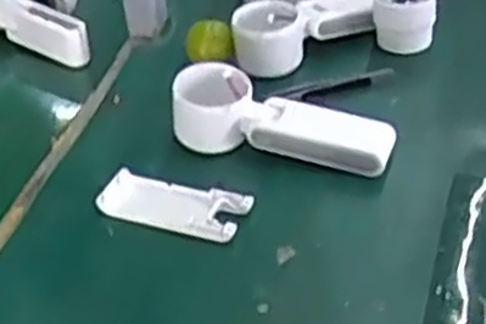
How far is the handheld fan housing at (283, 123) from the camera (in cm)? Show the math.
Endpoints: (171, 104), (397, 137)
Physical span ~ 17.0 cm
Span in the image = sqrt((397 - 171)**2 + (137 - 104)**2) = 228 px
Focal length ~ 880 px
Depth = focal length * physical span / span in the image = 880 * 17.0 / 228 = 65.6 cm
